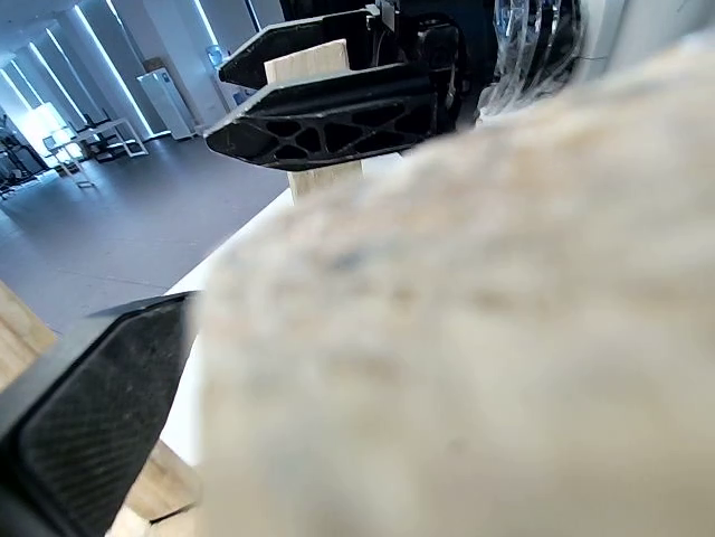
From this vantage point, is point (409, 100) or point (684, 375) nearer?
point (684, 375)

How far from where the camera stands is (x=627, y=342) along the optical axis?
0.073 metres

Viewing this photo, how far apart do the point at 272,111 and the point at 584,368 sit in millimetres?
111

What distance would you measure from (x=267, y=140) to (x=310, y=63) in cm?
4.9

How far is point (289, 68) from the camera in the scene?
0.457 feet

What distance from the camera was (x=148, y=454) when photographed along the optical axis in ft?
0.219

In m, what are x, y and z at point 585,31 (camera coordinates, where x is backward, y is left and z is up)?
(-0.121, -0.083, 0.092)

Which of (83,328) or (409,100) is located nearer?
(83,328)

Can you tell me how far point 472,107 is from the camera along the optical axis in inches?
4.93

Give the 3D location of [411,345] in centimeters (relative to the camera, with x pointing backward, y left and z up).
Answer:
(-8.1, -1.3, -1.4)

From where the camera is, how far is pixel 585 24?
0.120 meters

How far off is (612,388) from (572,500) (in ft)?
0.075

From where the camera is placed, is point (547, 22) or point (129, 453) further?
point (547, 22)

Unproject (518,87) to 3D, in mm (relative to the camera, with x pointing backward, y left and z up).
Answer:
(-129, -62, 76)

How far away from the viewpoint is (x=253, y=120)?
0.109 m

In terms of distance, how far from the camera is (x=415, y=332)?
3.26 inches

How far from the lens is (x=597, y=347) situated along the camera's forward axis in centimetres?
7.3

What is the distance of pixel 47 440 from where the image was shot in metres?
0.046

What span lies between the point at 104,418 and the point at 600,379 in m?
0.089

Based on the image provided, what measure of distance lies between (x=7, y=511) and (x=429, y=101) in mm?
136
